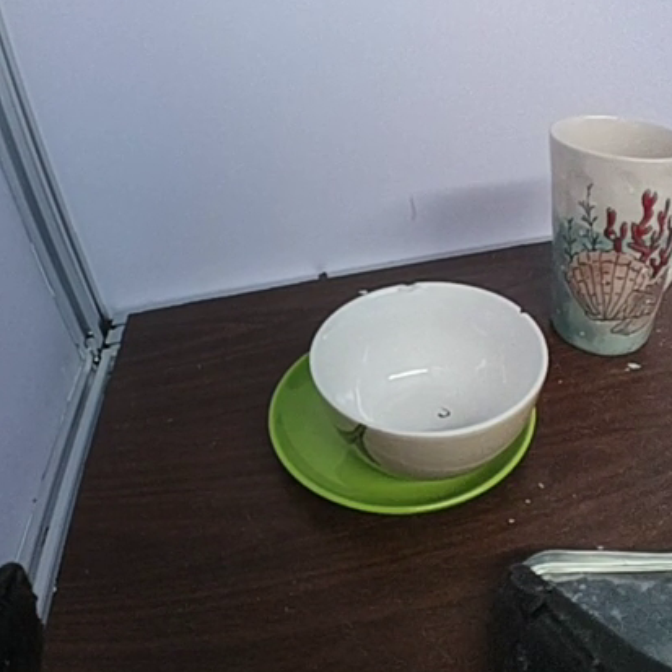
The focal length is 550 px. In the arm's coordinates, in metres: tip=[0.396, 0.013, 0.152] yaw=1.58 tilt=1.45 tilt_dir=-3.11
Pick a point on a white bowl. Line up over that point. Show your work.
White bowl: at (430, 370)
Going straight down, the gripper lands: below the image
Error right in the image: about 0.076 m
Error up in the image: about 0.193 m
Image right, in the arm's axes = (cos(yaw), sin(yaw)) = (cos(1.58), sin(1.58)) = (-0.009, 1.000)
Image up, in the arm's axes = (-sin(yaw), cos(yaw)) = (-1.000, -0.009)
Move = error right * image right + error up * image up = 0.076 * (-0.009, 1.000) + 0.193 * (-1.000, -0.009) = (-0.194, 0.074) m
Goal = tip + move = (0.396, 0.013) + (-0.194, 0.074) = (0.202, 0.087) m
Distance to move = sqrt((-0.194)^2 + 0.074^2) = 0.208 m
Lined up before moving (within 0.02 m)? 0.208 >= 0.02, so no
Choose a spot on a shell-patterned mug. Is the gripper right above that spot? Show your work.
Shell-patterned mug: at (625, 174)
Going straight down, the gripper lands: below the image
Error right in the image: about 0.196 m
Error up in the image: about 0.194 m
Image right, in the arm's axes = (cos(yaw), sin(yaw)) = (cos(1.58), sin(1.58)) = (-0.009, 1.000)
Image up, in the arm's axes = (-sin(yaw), cos(yaw)) = (-1.000, -0.009)
Move = error right * image right + error up * image up = 0.196 * (-0.009, 1.000) + 0.194 * (-1.000, -0.009) = (-0.196, 0.194) m
Goal = tip + move = (0.396, 0.013) + (-0.196, 0.194) = (0.200, 0.207) m
Distance to move = sqrt((-0.196)^2 + 0.194^2) = 0.276 m
Lined up (within 0.02 m)? 0.276 >= 0.02, so no
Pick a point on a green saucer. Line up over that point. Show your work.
Green saucer: at (311, 449)
Going straight down, the gripper lands: below the image
Error right in the image: about 0.001 m
Error up in the image: about 0.158 m
Image right, in the arm's axes = (cos(yaw), sin(yaw)) = (cos(1.58), sin(1.58)) = (-0.009, 1.000)
Image up, in the arm's axes = (-sin(yaw), cos(yaw)) = (-1.000, -0.009)
Move = error right * image right + error up * image up = 0.001 * (-0.009, 1.000) + 0.158 * (-1.000, -0.009) = (-0.158, 0.000) m
Goal = tip + move = (0.396, 0.013) + (-0.158, 0.000) = (0.238, 0.013) m
Distance to move = sqrt((-0.158)^2 + 0.000^2) = 0.158 m
Lined up before moving (within 0.02 m)? 0.158 >= 0.02, so no
